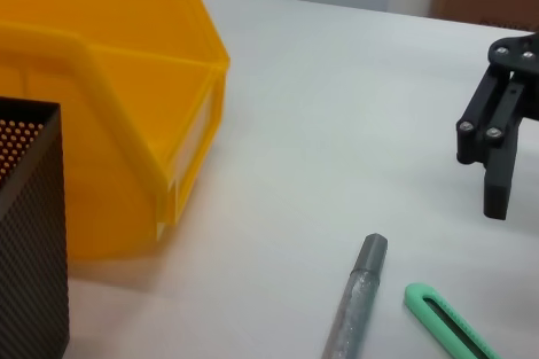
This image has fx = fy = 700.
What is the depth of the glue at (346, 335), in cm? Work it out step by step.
True span ≈ 1.5 cm
Endpoints: (330, 331), (364, 341)
Apparent span = √((364 − 330)² + (341 − 331)²) = 35 px
Depth = focal length × true span ÷ apparent span = 700 × 1.5 ÷ 35 = 30.0 cm
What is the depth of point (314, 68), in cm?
55.8
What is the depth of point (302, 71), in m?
0.549
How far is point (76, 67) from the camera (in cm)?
26.6
